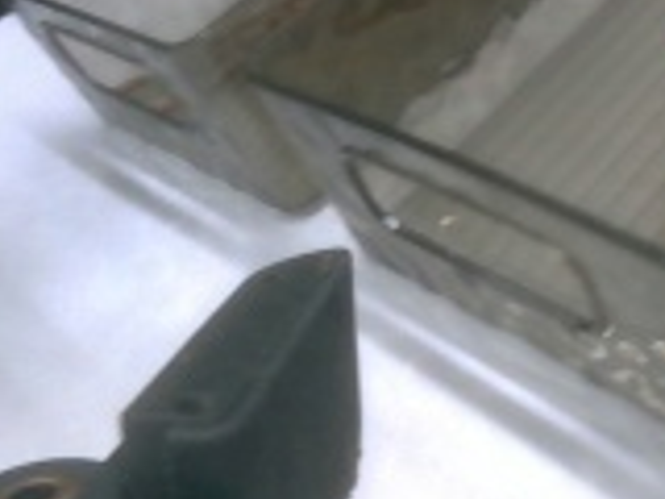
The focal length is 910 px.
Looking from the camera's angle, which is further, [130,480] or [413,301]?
[413,301]

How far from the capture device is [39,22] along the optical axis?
0.37 m

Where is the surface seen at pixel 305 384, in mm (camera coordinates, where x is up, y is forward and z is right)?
(-12, 81, -2)

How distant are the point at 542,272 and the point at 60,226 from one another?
225 mm

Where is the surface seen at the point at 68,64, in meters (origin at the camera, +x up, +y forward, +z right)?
(0.072, 0.386, -0.099)

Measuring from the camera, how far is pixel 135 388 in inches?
12.08

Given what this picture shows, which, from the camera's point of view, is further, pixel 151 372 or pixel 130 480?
pixel 151 372

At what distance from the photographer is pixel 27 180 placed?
42.0 centimetres

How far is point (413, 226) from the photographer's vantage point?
0.25 metres

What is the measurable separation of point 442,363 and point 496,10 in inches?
5.01

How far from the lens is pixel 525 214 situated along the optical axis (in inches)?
7.21

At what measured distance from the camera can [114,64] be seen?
0.35 m

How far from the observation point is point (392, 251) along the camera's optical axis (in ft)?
0.90

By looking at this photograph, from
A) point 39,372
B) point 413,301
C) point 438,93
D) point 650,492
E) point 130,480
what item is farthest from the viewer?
point 39,372

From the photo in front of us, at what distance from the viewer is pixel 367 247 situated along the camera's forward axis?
293mm

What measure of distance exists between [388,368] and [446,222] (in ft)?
0.17

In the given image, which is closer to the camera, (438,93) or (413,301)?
(413,301)

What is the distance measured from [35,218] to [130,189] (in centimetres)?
4.2

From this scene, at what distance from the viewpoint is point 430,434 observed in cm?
24.5

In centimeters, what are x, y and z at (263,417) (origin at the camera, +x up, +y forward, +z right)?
(-1.3, 7.2, -0.5)

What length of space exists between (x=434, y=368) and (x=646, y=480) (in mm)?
72

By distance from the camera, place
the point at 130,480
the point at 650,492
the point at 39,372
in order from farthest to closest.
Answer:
the point at 39,372 > the point at 650,492 > the point at 130,480

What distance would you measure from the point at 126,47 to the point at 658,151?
0.17 metres
